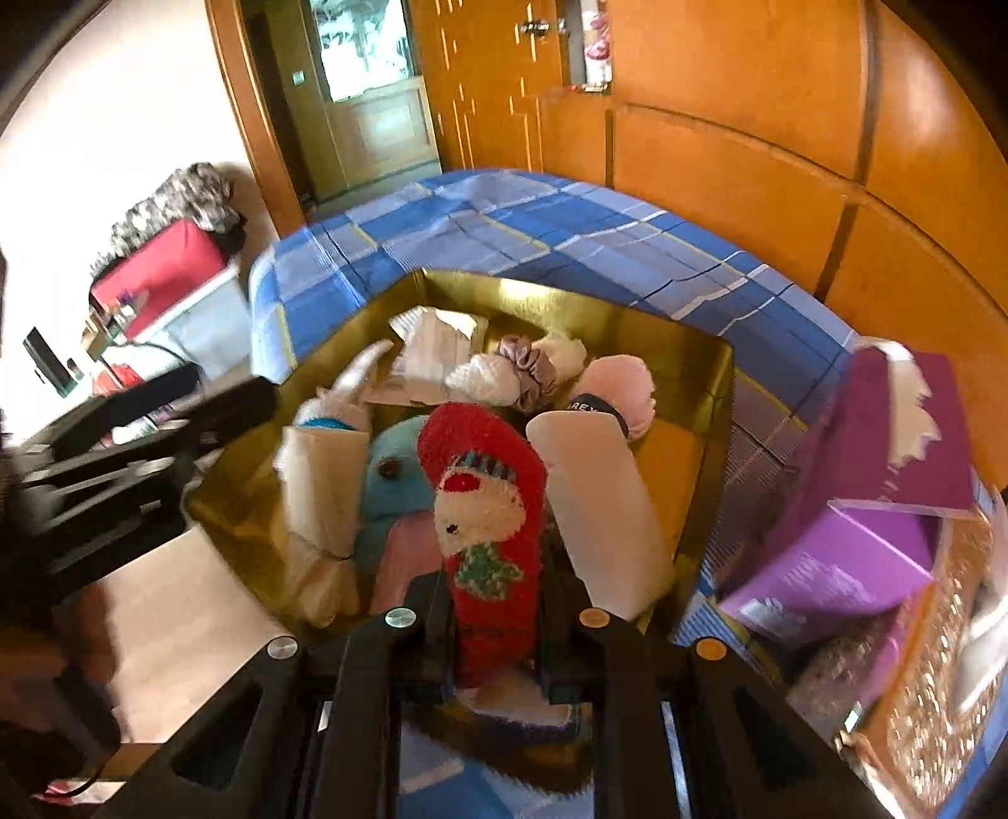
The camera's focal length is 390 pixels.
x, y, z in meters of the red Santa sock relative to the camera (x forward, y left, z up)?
(0.104, 0.002, -0.010)

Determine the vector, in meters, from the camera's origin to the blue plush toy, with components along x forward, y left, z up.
(0.169, 0.044, -0.021)

